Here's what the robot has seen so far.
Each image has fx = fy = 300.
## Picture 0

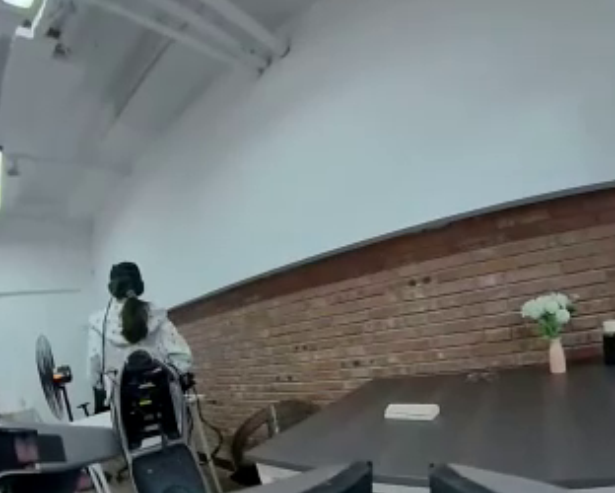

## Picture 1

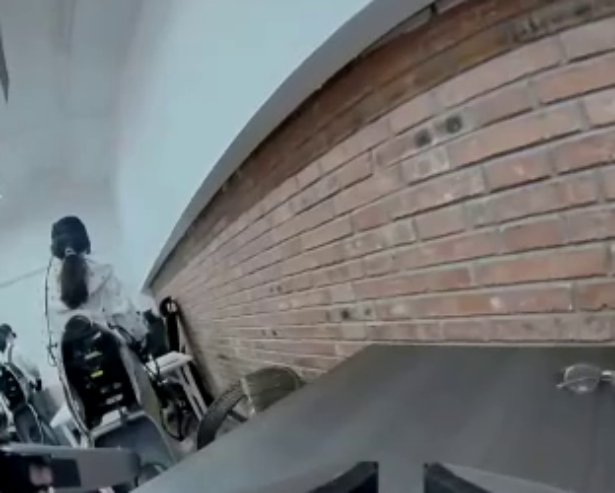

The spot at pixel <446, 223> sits 553 millimeters from the camera.
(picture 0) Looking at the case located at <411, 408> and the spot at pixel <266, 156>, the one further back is the spot at pixel <266, 156>.
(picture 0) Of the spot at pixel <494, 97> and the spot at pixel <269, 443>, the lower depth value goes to the spot at pixel <269, 443>.
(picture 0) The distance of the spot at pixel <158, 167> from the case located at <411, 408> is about 2979 millimeters.
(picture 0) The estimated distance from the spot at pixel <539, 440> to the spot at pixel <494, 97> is 1232 millimeters.
